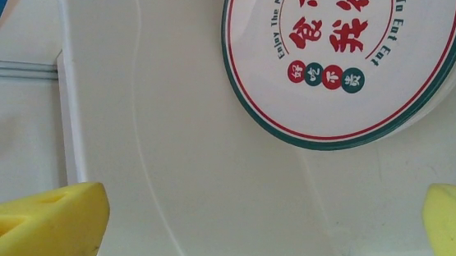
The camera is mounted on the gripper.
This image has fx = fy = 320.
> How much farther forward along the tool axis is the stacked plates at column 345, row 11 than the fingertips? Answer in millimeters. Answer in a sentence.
Along the gripper's pointing direction, the stacked plates at column 345, row 11 lies ahead of the fingertips by 146 mm.
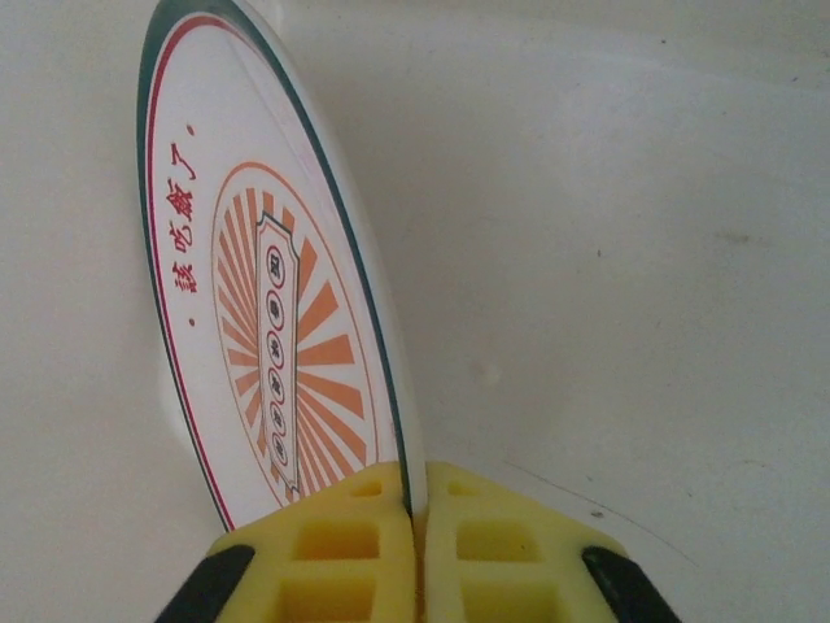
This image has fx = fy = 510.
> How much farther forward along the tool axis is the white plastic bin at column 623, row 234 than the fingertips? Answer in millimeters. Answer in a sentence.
Along the gripper's pointing direction, the white plastic bin at column 623, row 234 lies ahead of the fingertips by 57 mm.
